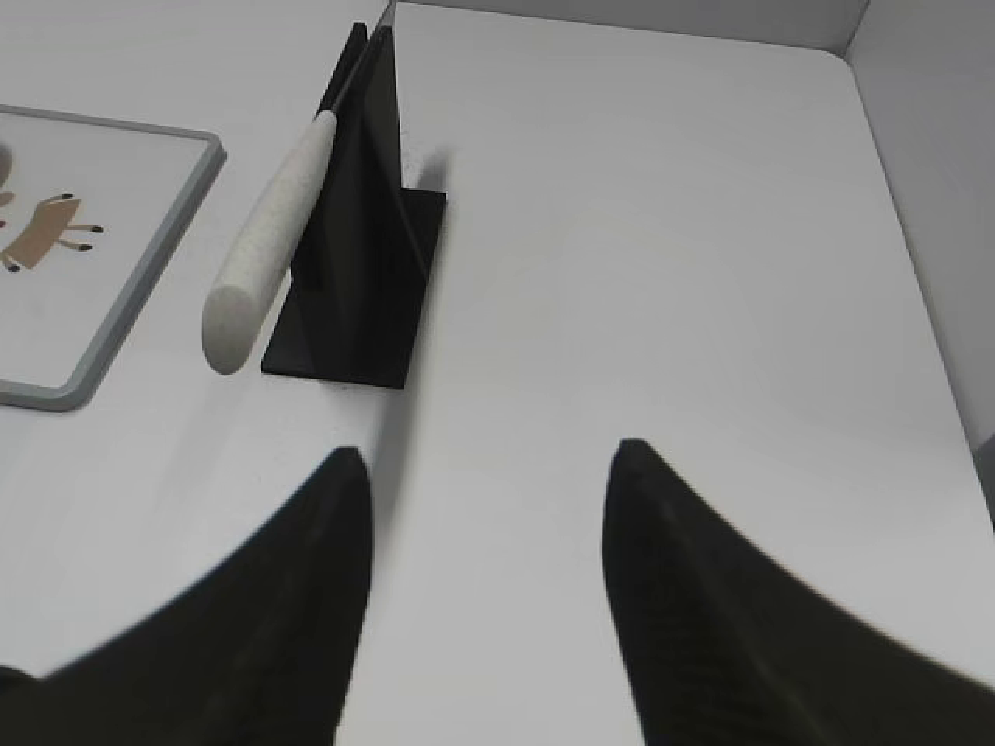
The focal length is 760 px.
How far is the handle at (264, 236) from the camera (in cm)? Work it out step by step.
Physical size ~ 1.9 cm
Opposite edges: (243, 227), (292, 249)
Apparent size = sqrt((292 - 243)**2 + (249 - 227)**2) = 54 px
Distance from the camera = focal length * physical size / apparent size = 760 * 1.9 / 54 = 26.7 cm
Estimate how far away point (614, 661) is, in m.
0.338
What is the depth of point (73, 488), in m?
0.372
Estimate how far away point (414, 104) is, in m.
0.568
